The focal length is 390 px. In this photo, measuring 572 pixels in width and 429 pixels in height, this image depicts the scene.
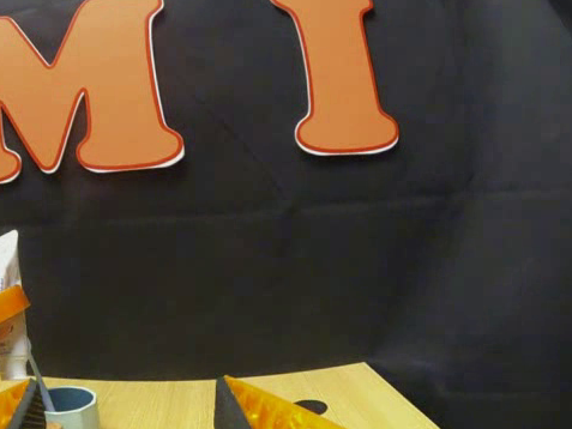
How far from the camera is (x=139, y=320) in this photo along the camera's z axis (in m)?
0.527

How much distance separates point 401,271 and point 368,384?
194mm

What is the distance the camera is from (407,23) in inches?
20.90

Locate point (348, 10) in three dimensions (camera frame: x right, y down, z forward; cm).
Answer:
(13.1, -33.9, 51.2)

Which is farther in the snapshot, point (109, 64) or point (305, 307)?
point (305, 307)

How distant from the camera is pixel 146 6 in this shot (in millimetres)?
454

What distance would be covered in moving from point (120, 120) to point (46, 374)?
501 millimetres

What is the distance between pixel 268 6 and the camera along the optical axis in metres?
0.492

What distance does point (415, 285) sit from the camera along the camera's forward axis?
0.590m

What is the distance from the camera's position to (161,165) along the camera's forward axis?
0.494m

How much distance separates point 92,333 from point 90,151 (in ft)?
1.059

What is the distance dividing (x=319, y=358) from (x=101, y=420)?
13.62 inches

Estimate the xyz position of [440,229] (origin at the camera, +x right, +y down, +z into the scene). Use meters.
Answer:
(0.254, 0.024, 0.581)

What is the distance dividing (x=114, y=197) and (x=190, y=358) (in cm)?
30.7

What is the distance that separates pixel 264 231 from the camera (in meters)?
0.538

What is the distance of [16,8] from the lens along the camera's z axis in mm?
411

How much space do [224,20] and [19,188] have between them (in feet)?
1.372

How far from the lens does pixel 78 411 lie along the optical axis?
0.281 m

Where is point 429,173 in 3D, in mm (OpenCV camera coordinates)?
(230, -68, 565)
